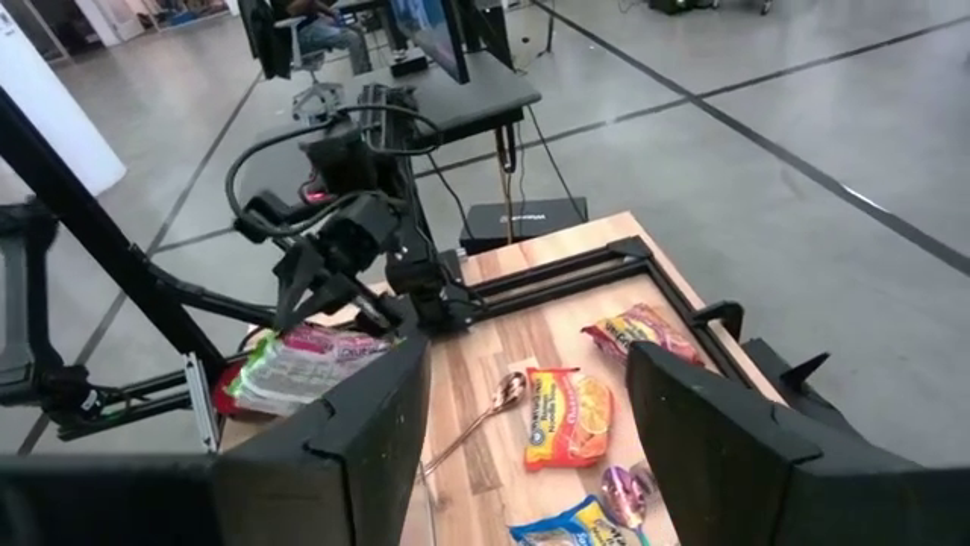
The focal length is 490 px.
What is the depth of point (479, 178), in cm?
299.9
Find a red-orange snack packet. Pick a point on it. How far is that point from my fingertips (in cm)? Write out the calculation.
Where the fingertips would meet: at (533, 359), depth ≈ 10.9 cm
Red-orange snack packet: at (570, 396), depth ≈ 63.8 cm
Forward = object depth - fingertip depth = 63.8 - 10.9 = 52.9 cm
Right of the fingertips ≈ 10.0 cm
Down from the fingertips ≈ 13.8 cm
Distance = sqrt(forward^2 + right^2 + down^2) = sqrt(52.9^2 + 10.0^2 + 13.8^2) = 55.6 cm
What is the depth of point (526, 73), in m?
4.456
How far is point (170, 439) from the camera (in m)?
1.855
